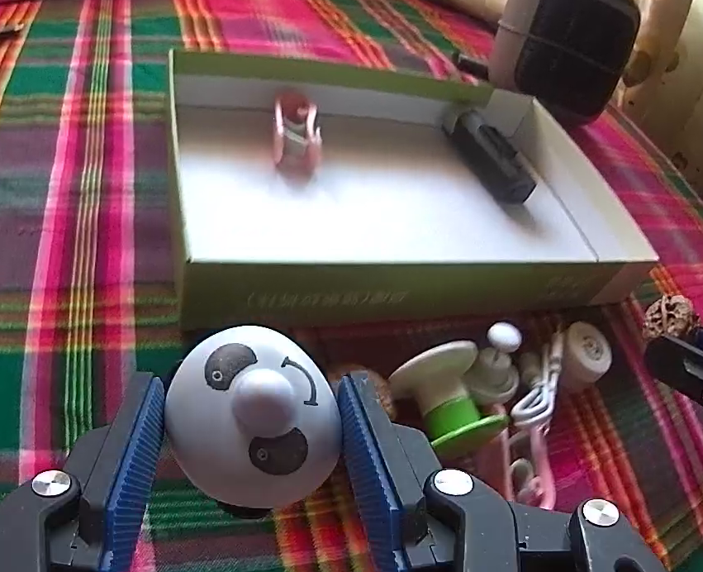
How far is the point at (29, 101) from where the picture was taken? It's 220 millimetres away.
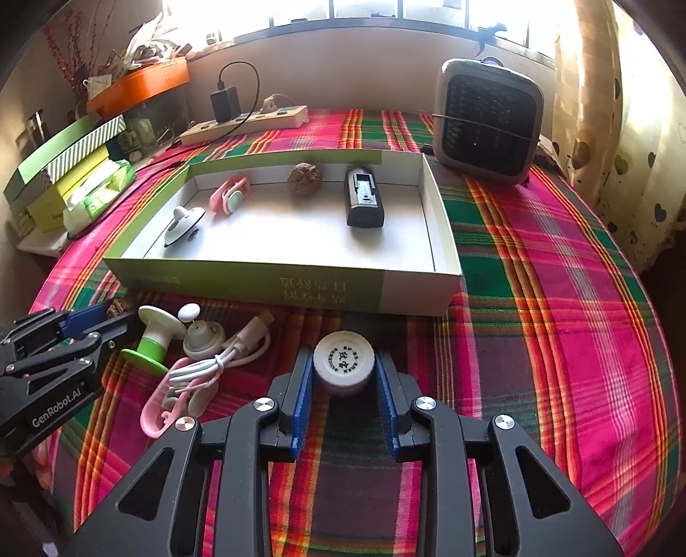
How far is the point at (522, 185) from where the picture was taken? It's 247 millimetres away.
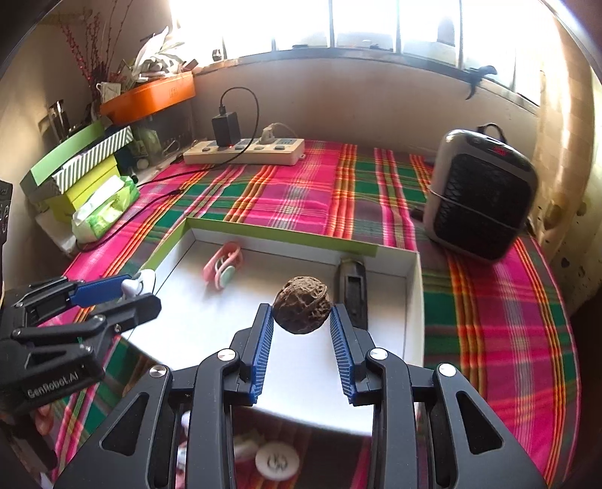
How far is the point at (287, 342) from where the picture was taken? It's 170 millimetres away.
